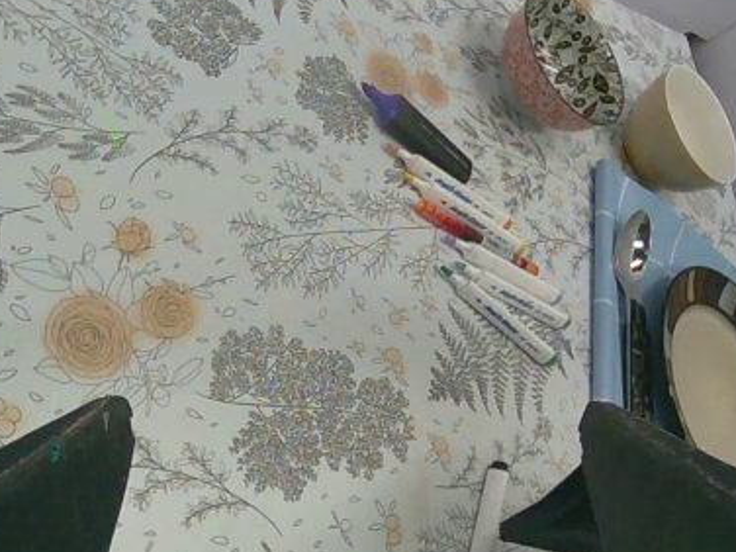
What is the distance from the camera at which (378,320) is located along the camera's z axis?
17.77 inches

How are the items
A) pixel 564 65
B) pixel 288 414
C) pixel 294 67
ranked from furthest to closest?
1. pixel 564 65
2. pixel 294 67
3. pixel 288 414

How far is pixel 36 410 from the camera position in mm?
313

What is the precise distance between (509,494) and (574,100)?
330 mm

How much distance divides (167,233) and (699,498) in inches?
12.68

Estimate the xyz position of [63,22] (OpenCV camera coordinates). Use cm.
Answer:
(-15.1, -12.6, 38.6)

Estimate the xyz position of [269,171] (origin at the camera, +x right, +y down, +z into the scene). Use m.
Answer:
(-0.056, -0.059, 0.437)

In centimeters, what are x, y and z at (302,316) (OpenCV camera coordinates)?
(-3.6, 2.2, 41.8)

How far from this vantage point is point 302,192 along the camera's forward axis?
1.470ft

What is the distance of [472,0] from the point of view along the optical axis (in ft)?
2.084

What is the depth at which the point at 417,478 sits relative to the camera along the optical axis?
1.410ft

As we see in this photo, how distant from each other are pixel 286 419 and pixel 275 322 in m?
0.052

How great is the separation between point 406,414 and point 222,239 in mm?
144

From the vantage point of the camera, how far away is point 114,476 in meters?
0.138

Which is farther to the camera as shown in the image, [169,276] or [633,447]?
[169,276]

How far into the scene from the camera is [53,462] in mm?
111

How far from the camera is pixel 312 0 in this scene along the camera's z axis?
1.675 ft

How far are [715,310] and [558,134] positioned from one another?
216mm

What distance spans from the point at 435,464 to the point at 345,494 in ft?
0.227

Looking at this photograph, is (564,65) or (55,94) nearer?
(55,94)

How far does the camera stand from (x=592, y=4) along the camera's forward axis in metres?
0.775

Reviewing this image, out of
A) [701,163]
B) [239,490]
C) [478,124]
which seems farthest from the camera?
[701,163]

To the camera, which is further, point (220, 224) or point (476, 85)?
point (476, 85)
